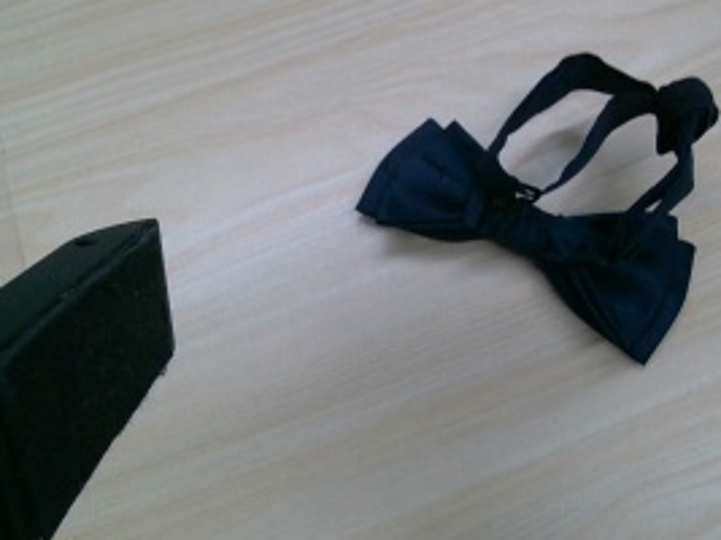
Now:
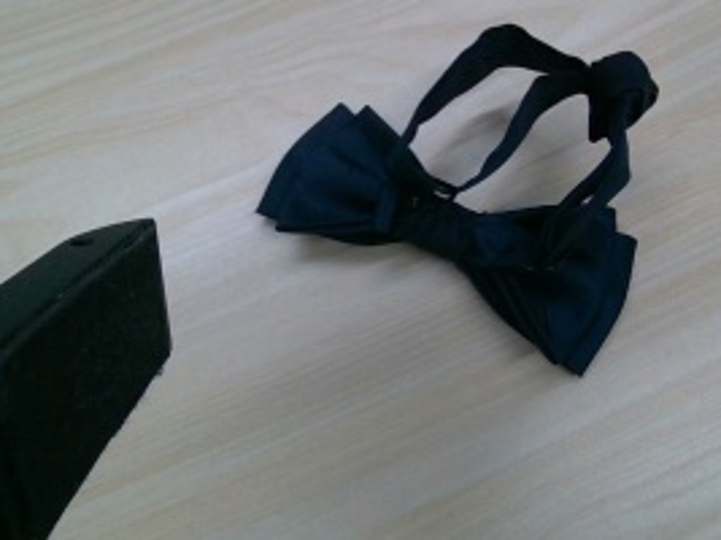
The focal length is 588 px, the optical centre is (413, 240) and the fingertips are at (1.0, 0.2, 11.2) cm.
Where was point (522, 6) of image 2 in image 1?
[591, 39]
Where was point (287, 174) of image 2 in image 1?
[384, 177]
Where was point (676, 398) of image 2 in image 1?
out of view
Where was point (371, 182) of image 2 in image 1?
[460, 185]
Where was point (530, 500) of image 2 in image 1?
[594, 475]
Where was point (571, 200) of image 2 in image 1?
[638, 207]
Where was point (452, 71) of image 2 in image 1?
[536, 91]
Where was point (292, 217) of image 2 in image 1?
[390, 213]
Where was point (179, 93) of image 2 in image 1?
[287, 105]
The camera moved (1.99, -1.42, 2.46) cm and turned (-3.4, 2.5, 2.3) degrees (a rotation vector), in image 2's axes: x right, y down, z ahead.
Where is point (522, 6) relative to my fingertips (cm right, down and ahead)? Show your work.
Same point in image 1: (591, 39)
Lens distortion: small
Corrected for the turn = (591, 39) rotated by (3.4, -2.5, -2.3) degrees = (558, -5)
Parallax in x = 558 - 522 = 36 px
Pixels from centre = 558 - 413 = 145 px
Depth = (focal length * move right - pixels from centre * move ahead) / parallax = (588 * 1.99 - 145 * 2.46) / 36 = (1170.12 - 356.7) / 36 = 813.42 / 36 = 22.6 cm
Right of the camera = (x - centre x) * depth / focal length = (522 - 413) * 22.6 / 588 = 4.2 cm
Down from the camera = (y - centre y) * depth / focal length = (6 - 240) * 22.6 / 588 = -9.0 cm
From the fingertips = (right, down, depth) - fingertips = (4.2, -9.0, 22.6) - (1.0, 0.2, 11.2) = (3.2, -9.2, 11.4) cm
Is that point where the fingertips would close? no
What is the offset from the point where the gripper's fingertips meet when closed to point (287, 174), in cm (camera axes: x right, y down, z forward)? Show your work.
Same point in image 1: (384, 177)
Lens distortion: small
Corrected for the turn = (384, 177) rotated by (3.4, -2.5, -2.3) degrees = (355, 143)
Parallax in x = 355 - 287 = 68 px
Pixels from centre = 355 - 413 = -58 px
Depth = (focal length * move right - pixels from centre * move ahead) / parallax = (588 * 1.99 - (-58) * 2.46) / 68 = (1170.12 - (-142.68)) / 68 = 1312.8 / 68 = 19.3 cm
Right of the camera = (x - centre x) * depth / focal length = (287 - 413) * 19.3 / 588 = -4.1 cm
Down from the camera = (y - centre y) * depth / focal length = (174 - 240) * 19.3 / 588 = -2.2 cm
From the fingertips = (right, down, depth) - fingertips = (-4.1, -2.2, 19.3) - (1.0, 0.2, 11.2) = (-5.1, -2.4, 8.1) cm
Is that point where the fingertips would close? no
